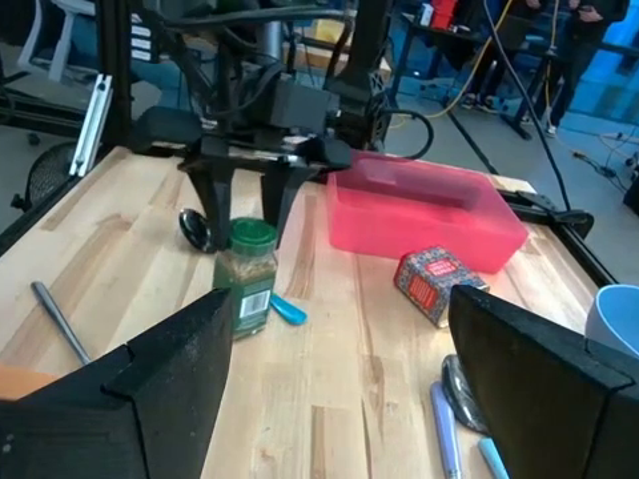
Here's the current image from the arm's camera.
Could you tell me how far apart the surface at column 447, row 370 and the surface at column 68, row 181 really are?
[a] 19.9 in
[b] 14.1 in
[a]
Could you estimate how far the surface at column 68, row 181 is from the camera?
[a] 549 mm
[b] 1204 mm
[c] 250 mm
[a]
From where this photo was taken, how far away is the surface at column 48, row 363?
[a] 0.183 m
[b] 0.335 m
[b]
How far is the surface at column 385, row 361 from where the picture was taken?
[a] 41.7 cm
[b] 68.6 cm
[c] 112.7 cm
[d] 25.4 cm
[a]
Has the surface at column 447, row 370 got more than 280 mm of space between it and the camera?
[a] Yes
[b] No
[a]
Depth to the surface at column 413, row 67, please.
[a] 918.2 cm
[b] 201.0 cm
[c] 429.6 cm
[c]
